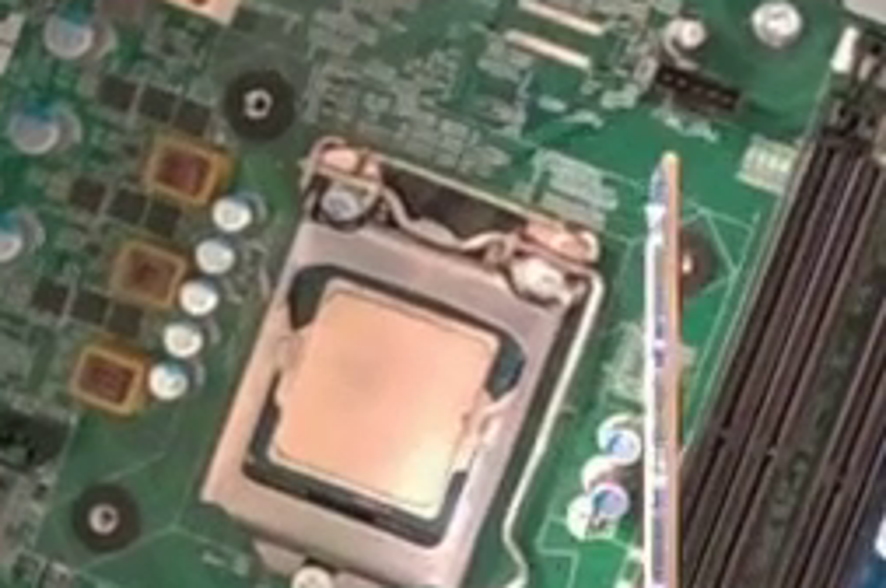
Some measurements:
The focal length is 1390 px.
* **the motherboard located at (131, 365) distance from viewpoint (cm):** 23
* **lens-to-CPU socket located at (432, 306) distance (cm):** 23
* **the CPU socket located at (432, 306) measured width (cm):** 5
